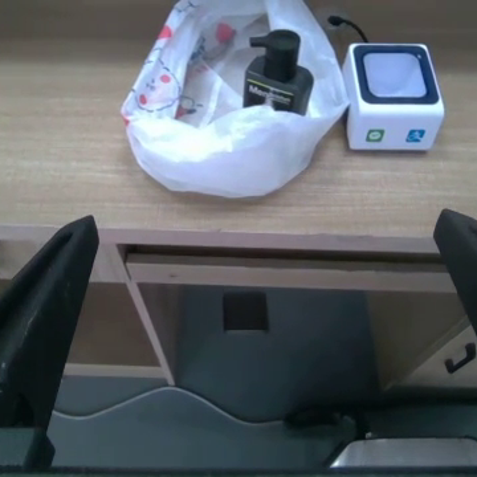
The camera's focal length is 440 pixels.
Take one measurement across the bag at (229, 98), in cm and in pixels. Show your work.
Physical size ≈ 24.6 cm
Edge pixels: (126, 98), (346, 98)
Size in the image = 346 - 126 = 220 px
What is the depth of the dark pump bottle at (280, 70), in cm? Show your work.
Physical size ≈ 6.2 cm
Edge pixels: (249, 66), (312, 75)
Size in the image = √((312 - 249)² + (75 - 66)²) = 64 px
Distance = focal length × physical size / size in the image = 440 × 6.2 / 64 = 42.6 cm
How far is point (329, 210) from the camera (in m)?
0.46
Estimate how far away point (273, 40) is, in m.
0.40
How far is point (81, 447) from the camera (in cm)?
99.8
